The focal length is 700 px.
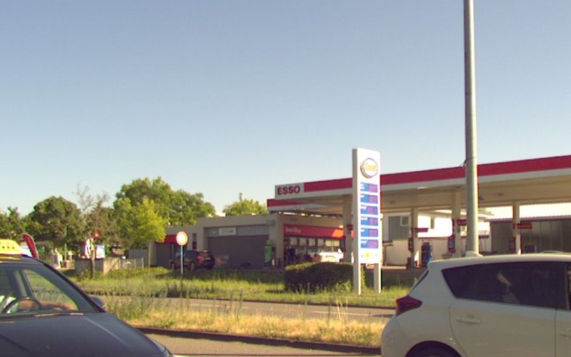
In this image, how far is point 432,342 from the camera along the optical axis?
6153mm

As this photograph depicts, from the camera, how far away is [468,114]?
32.6 ft

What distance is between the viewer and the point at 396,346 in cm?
638

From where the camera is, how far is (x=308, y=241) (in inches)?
2289

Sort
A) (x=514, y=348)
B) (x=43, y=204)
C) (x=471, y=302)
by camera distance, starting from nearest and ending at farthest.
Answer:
(x=514, y=348) < (x=471, y=302) < (x=43, y=204)

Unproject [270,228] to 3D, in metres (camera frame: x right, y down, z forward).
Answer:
(-1.18, 3.85, 54.81)

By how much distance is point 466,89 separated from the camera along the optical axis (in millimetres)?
9980

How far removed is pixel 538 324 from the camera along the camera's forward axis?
18.4 feet

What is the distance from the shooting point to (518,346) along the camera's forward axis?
5.66 m

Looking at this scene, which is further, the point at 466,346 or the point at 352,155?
the point at 352,155

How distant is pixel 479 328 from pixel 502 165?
31.4m

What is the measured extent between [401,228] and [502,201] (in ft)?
75.7

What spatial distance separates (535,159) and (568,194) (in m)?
10.7

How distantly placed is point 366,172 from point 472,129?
2191 cm

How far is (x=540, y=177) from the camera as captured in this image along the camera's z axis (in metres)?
34.5

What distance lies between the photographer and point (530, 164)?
115 ft

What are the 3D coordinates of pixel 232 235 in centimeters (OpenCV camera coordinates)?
(-443, 462, 5803)

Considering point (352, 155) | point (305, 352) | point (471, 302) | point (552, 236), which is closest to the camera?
point (471, 302)

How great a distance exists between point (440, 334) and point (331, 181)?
121ft

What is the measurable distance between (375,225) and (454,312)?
26.2m

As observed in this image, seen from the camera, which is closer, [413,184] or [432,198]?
[413,184]

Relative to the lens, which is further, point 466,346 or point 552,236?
point 552,236

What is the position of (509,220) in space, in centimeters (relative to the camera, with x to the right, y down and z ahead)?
(1907, 350, 5929)
